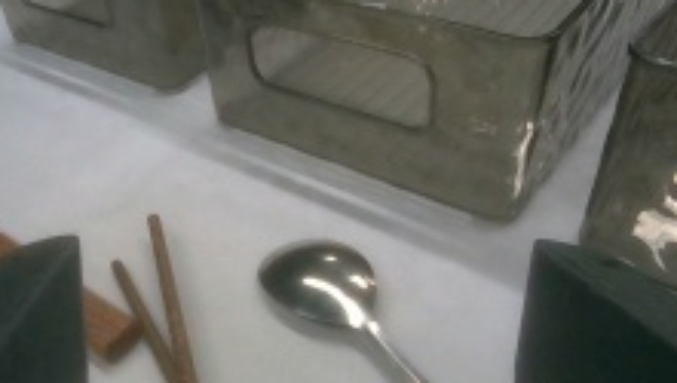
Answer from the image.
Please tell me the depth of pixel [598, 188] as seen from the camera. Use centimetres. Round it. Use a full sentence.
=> The distance between the lens and pixel [598, 188] is 23 cm.
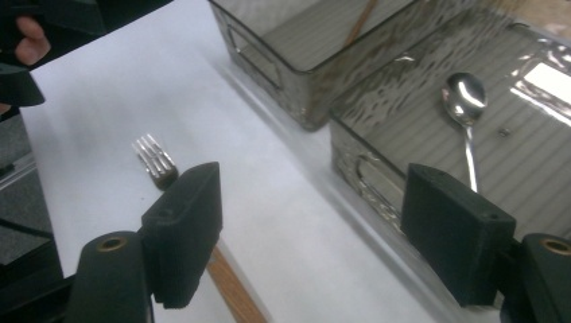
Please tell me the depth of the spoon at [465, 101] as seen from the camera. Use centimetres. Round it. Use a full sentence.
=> The distance between the lens and the spoon at [465, 101] is 24 cm.
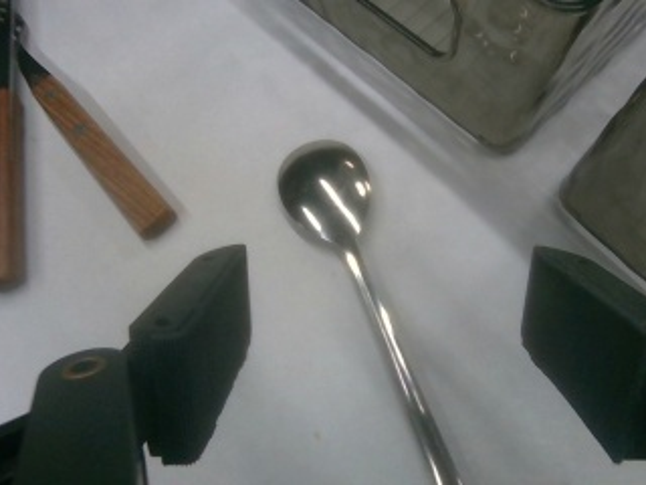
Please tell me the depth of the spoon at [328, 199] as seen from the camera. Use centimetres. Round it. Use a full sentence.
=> The distance between the lens and the spoon at [328, 199] is 18 cm.
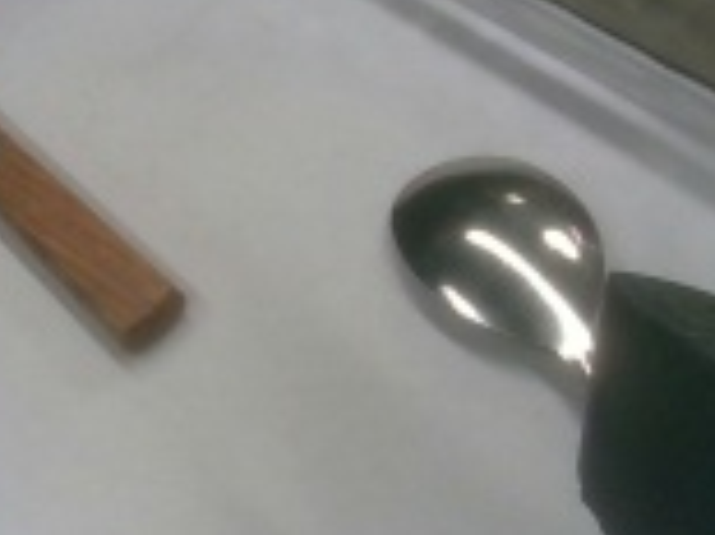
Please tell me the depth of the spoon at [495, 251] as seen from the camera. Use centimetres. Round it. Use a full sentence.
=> The distance between the lens and the spoon at [495, 251] is 21 cm.
